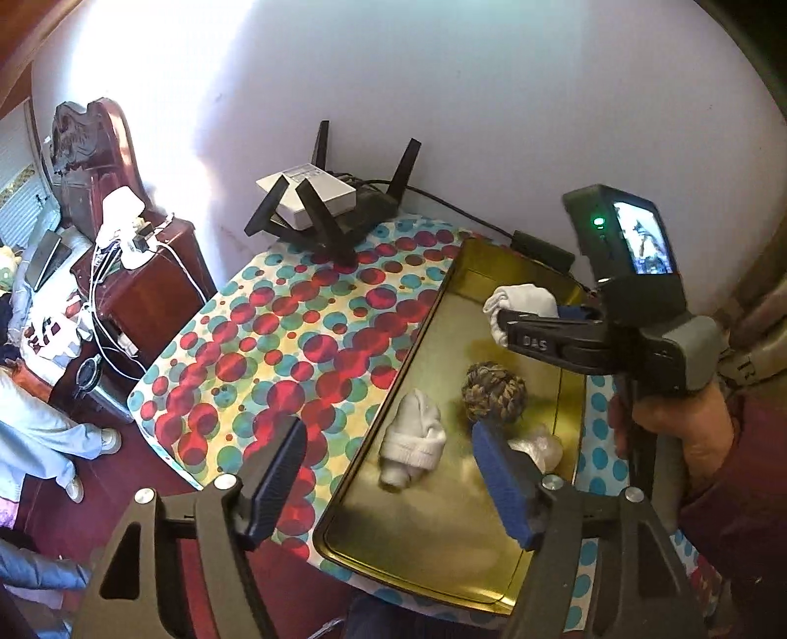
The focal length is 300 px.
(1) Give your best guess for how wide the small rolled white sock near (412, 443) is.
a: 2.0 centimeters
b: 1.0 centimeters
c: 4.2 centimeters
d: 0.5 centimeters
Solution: c
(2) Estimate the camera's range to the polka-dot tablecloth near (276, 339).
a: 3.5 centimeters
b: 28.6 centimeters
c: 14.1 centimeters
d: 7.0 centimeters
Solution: b
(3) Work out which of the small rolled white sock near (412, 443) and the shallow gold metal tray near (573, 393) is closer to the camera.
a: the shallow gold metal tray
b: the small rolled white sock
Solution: b
